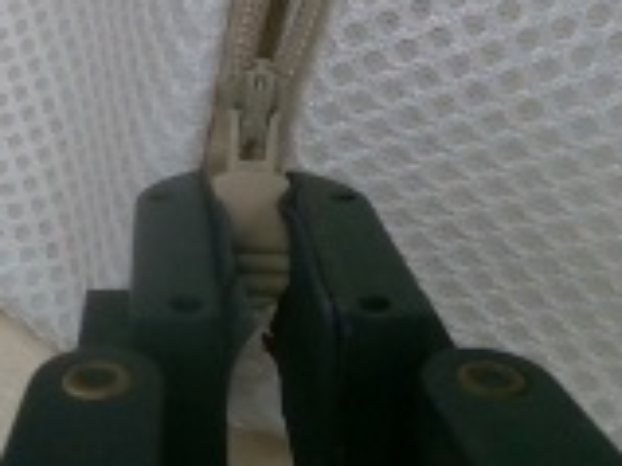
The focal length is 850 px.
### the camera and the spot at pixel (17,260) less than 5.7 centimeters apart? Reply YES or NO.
NO

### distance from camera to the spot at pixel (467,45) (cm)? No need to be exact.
10 centimeters

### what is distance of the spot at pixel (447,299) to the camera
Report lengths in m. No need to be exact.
0.11 meters

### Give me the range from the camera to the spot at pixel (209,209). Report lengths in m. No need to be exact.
0.09 meters

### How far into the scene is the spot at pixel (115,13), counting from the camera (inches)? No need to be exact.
5 inches

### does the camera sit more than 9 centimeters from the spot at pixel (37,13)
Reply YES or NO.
YES

